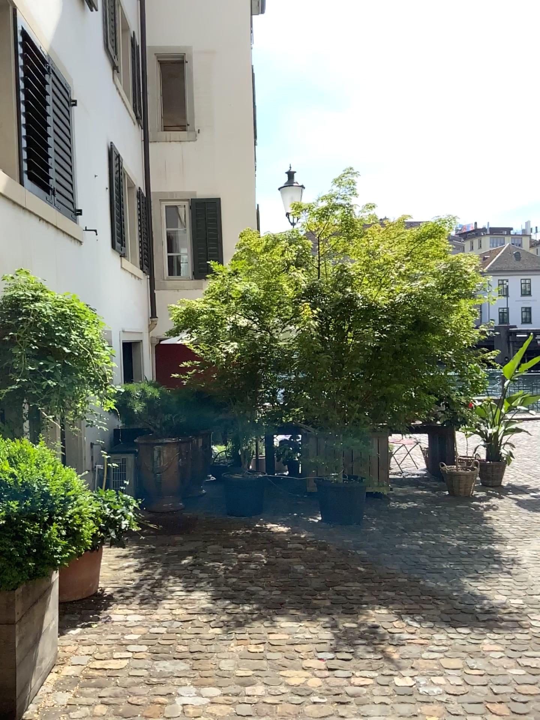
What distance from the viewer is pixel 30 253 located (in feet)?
15.6

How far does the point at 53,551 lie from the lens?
2.57 meters

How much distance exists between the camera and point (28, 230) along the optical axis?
4730 mm

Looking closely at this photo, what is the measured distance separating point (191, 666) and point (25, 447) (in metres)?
1.33

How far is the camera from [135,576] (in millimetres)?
4219

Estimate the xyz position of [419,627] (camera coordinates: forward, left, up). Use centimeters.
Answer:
(338, -84, -152)

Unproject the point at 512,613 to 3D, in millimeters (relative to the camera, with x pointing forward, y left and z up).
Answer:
(3619, -1455, -1542)

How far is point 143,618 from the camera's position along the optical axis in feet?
11.4

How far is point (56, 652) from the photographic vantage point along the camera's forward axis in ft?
9.82

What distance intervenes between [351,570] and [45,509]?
253 centimetres

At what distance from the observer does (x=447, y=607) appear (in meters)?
3.66

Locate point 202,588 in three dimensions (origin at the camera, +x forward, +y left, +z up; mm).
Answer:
(3984, 456, -1529)

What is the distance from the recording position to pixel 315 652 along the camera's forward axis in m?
3.07

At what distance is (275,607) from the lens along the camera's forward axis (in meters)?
3.65
